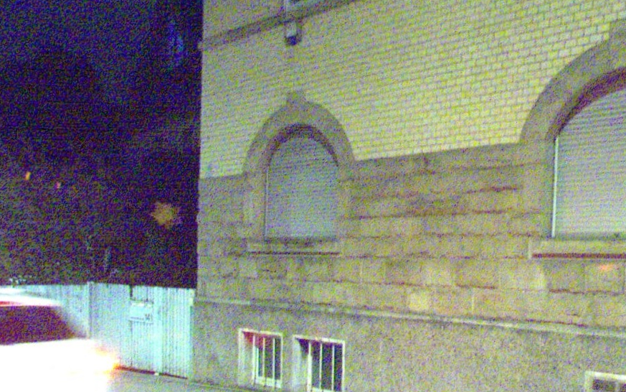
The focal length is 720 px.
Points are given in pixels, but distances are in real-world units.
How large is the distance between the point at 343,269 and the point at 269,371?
2.40m

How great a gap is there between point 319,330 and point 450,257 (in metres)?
2.19

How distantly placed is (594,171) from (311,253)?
12.7ft

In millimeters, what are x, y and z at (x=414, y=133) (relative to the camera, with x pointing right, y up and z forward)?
(1159, 692, 8210)

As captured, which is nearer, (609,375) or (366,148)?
(609,375)

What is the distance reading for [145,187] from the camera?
78.1ft

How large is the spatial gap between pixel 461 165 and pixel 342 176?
72.0 inches

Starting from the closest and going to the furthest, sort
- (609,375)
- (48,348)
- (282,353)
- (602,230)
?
1. (48,348)
2. (609,375)
3. (602,230)
4. (282,353)

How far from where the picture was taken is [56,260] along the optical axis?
712 inches

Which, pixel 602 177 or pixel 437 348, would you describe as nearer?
pixel 602 177

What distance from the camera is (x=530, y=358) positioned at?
21.8ft

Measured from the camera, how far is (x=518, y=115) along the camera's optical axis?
716cm

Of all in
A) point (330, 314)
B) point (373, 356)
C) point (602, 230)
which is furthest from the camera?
point (330, 314)

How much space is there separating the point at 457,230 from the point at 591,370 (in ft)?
6.72

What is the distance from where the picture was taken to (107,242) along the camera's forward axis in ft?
60.5

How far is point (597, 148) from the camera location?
6645mm

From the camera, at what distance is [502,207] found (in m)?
7.15

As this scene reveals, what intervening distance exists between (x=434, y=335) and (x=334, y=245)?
75.5 inches

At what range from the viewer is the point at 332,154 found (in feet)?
31.2

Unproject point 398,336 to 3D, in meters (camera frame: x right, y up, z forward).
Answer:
(0.97, -1.54, 7.97)

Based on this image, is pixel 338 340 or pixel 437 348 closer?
pixel 437 348

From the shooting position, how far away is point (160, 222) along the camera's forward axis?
24266 mm

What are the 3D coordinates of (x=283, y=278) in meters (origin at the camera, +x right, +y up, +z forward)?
(-0.39, -1.07, 9.68)
